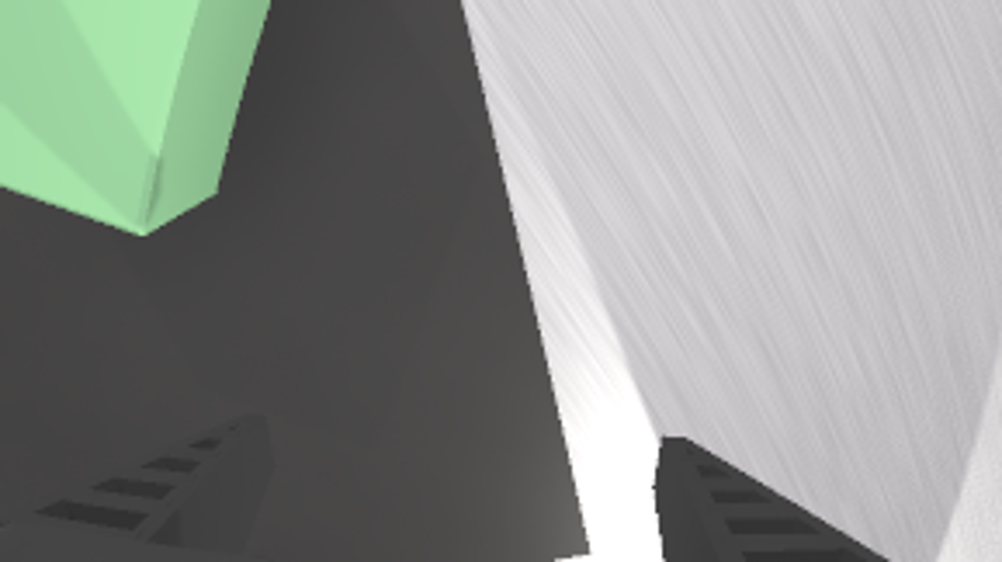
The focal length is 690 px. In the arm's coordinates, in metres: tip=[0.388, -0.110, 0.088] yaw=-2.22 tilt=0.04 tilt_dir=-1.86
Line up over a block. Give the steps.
Block: pixel (130, 15)
Going straight down, the gripper lands at: (475, 313)
Gap right in the image ≈ -0.071 m
Gap up in the image ≈ 0.082 m
Image right, in the arm's axes = (cos(yaw), sin(yaw)) = (cos(-2.22), sin(-2.22)) = (-0.605, -0.797)
Image up, in the arm's axes = (-sin(yaw), cos(yaw)) = (0.797, -0.605)
Move = gap right × image right + gap up × image up = -0.071 × (-0.605, -0.797) + 0.082 × (0.797, -0.605) = (0.108, 0.007) m
New position = tip + move = (0.388, -0.110) + (0.108, 0.007) = (0.496, -0.103) m
Distance to move = √(0.108² + 0.007²) = 0.108 m
Lined up to begin with (within 0.02 m)? 0.108 ≥ 0.02, so no
